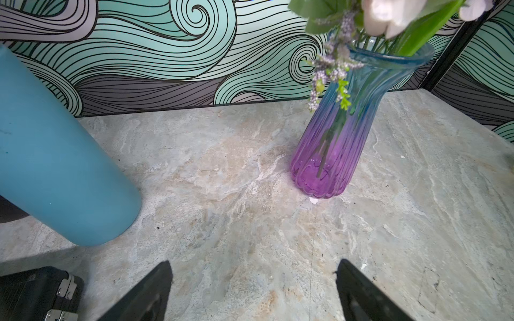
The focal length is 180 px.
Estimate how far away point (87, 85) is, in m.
0.44
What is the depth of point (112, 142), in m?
0.40
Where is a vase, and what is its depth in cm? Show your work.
Pixel: (329, 149)
Edge pixels: (301, 189), (389, 55)
Size in pixels = √((389 - 301)² + (189 - 55)²) = 160 px
Real size ≈ 20.9 cm
Distance = focal length × real size / size in pixels = 180 × 20.9 / 160 = 23.5 cm
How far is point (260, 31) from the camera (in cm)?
44.5
